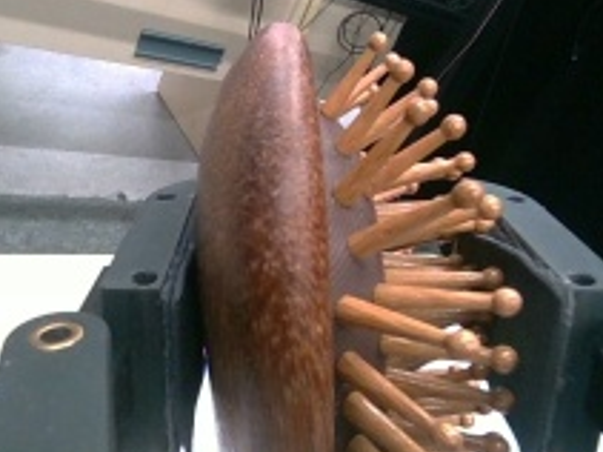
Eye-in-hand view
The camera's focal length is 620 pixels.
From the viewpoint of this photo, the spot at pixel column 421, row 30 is 130.4 centimeters away.
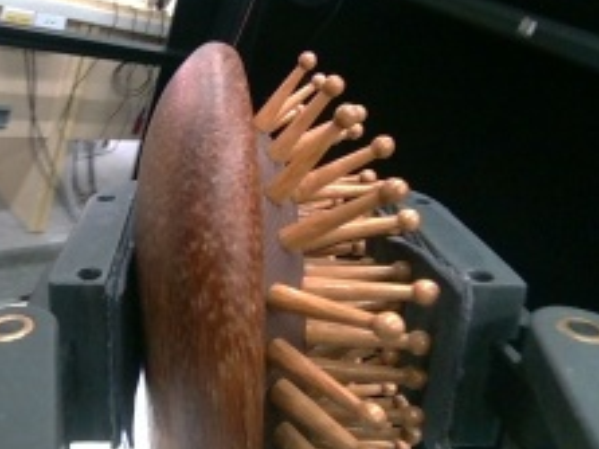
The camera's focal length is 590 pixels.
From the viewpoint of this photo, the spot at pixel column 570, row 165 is 111.8 centimeters away.
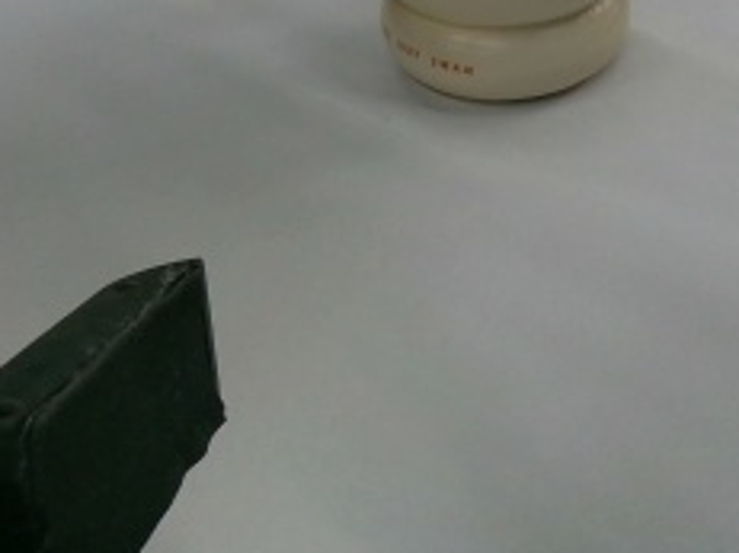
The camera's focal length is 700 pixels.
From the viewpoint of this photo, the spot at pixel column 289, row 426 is 18.9 centimeters away.
